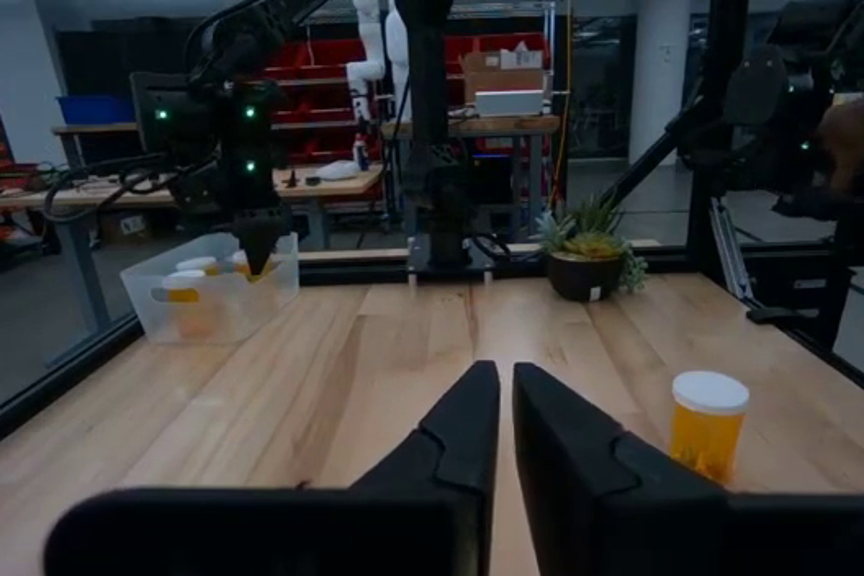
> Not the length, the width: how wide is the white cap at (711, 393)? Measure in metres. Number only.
0.046
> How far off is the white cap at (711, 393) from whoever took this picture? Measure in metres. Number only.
0.337
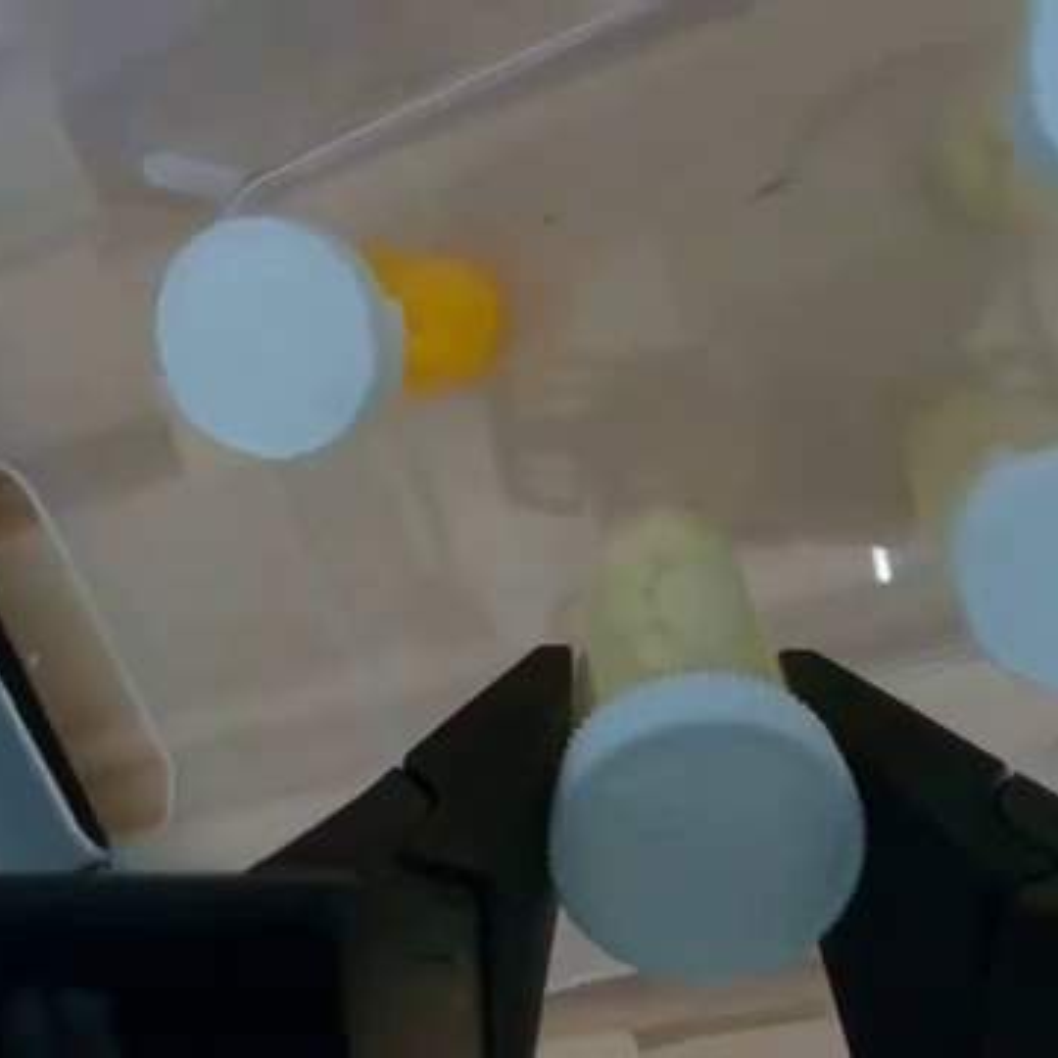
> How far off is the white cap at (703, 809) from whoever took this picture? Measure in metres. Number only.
0.077
